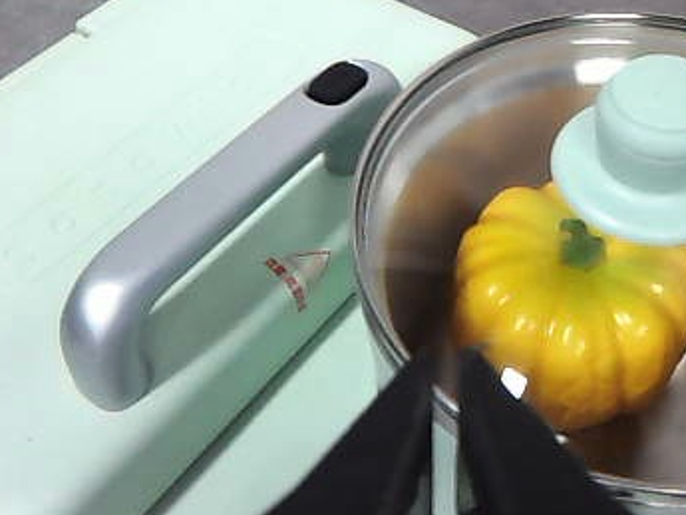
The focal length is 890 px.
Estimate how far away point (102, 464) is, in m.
0.26
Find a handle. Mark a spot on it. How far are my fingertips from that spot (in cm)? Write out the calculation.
Where the fingertips would meet: at (448, 383), depth ≈ 12.3 cm
Handle: at (331, 112), depth ≈ 29.6 cm
Forward = object depth - fingertip depth = 29.6 - 12.3 = 17.3 cm
Right of the fingertips ≈ -3.7 cm
Down from the fingertips ≈ -4.8 cm
Distance = sqrt(forward^2 + right^2 + down^2) = sqrt(17.3^2 + (-3.7)^2 + (-4.8)^2) = 18.3 cm
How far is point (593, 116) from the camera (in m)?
0.23
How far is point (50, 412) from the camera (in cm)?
26.6
